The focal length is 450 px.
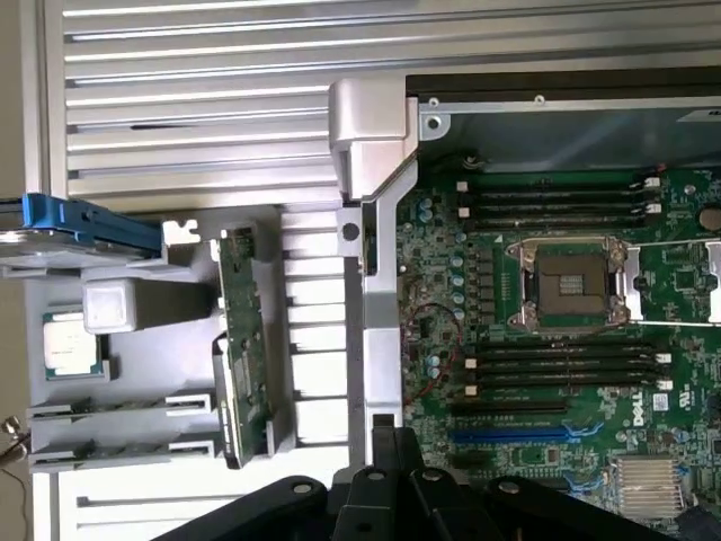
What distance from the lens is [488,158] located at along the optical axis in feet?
1.071

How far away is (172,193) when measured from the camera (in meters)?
0.381

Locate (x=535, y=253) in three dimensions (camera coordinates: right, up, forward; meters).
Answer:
(0.141, 0.018, 0.353)

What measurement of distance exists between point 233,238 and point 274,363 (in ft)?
0.385

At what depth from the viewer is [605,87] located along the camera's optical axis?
20.6cm

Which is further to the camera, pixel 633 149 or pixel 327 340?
pixel 327 340

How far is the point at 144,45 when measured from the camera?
0.388 meters

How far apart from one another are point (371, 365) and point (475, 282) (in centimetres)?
17.7

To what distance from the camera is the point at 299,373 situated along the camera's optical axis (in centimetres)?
37.5

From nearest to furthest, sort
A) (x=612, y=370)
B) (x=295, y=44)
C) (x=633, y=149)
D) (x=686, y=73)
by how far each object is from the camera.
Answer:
(x=686, y=73) → (x=633, y=149) → (x=612, y=370) → (x=295, y=44)

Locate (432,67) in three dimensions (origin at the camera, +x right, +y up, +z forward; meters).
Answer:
(0.062, 0.179, 0.378)

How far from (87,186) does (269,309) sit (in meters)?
0.195

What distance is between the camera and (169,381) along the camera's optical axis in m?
0.366

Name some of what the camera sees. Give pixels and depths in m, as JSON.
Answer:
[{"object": "CPU chip", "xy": [73, 344], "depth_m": 0.354}, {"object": "grooved grey holder", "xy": [117, 409], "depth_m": 0.357}]

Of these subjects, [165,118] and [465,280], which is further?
[165,118]

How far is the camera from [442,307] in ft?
1.163

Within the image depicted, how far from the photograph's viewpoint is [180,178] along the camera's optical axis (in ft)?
1.254

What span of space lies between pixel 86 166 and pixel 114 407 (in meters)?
0.209
